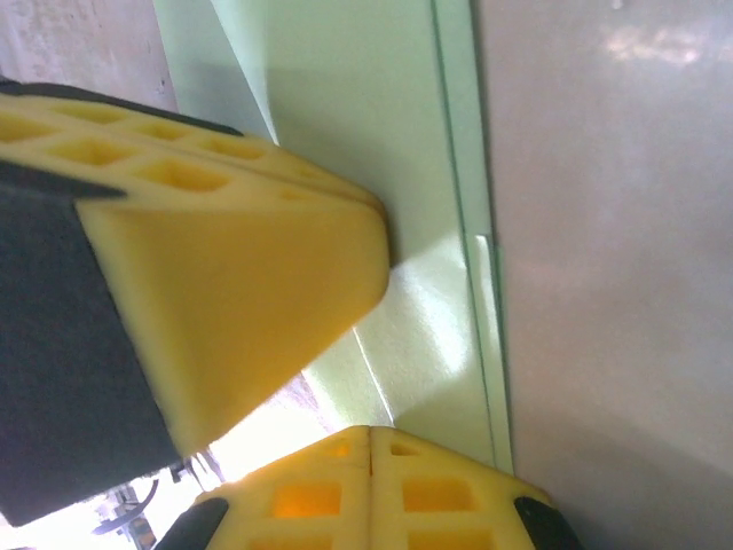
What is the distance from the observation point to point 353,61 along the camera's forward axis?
0.068m

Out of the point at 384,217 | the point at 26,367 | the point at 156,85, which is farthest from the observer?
the point at 156,85

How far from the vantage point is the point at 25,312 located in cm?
4.8

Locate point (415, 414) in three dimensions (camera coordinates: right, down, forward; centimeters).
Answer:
(0.9, 2.5, 8.4)

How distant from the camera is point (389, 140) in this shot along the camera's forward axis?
0.067m

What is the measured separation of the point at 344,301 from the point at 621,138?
0.040 metres

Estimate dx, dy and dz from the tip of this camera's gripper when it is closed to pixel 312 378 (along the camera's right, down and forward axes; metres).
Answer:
(-0.014, -0.011, 0.020)

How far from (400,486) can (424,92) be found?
5.7 cm

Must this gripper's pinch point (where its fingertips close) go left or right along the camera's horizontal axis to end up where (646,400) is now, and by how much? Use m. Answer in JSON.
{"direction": "right", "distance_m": 0.030}

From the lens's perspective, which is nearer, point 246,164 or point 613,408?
point 613,408

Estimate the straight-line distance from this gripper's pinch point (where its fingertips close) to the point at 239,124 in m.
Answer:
0.076

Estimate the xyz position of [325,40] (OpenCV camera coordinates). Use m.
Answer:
(-0.006, -0.038, 0.071)

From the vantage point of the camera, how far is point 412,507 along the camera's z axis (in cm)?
7.1

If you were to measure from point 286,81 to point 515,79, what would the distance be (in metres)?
0.047

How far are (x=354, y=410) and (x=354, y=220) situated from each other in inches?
2.09

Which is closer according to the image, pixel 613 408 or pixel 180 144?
pixel 613 408

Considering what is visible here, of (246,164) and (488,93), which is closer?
(488,93)

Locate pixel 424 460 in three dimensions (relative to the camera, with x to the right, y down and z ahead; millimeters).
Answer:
(10, 30, 75)

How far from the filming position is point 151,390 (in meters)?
0.053

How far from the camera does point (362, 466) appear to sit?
73 millimetres

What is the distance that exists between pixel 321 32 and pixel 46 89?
0.169ft

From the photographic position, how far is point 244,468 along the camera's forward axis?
19.4 cm

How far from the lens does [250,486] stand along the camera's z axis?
0.221ft

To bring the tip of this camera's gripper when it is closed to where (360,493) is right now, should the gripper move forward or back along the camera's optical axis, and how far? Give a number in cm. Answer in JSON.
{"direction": "back", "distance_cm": 2.8}

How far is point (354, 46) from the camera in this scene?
66 millimetres

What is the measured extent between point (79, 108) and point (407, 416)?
80 mm

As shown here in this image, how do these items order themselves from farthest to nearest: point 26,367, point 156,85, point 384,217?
point 156,85
point 384,217
point 26,367
